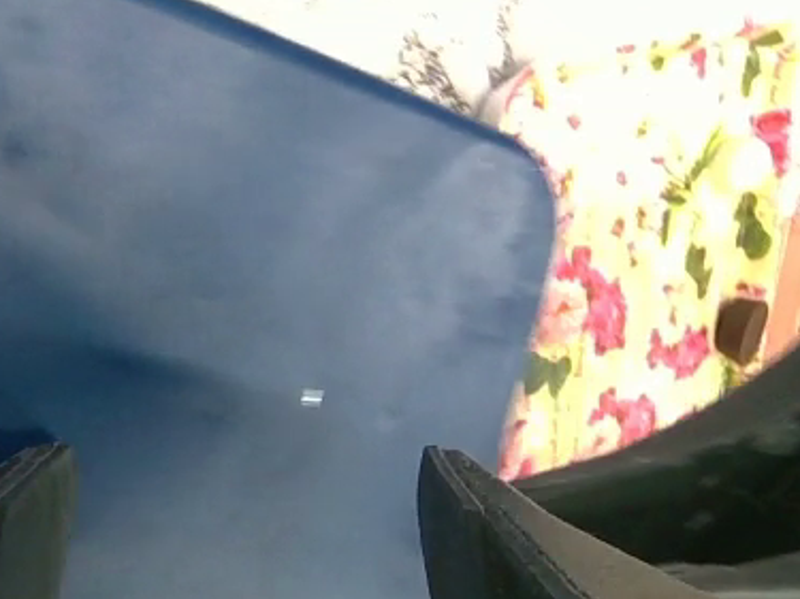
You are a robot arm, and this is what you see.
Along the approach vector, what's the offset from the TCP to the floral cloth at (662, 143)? 8.8 in ahead.
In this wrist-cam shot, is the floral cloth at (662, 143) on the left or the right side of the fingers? I'm going with right.
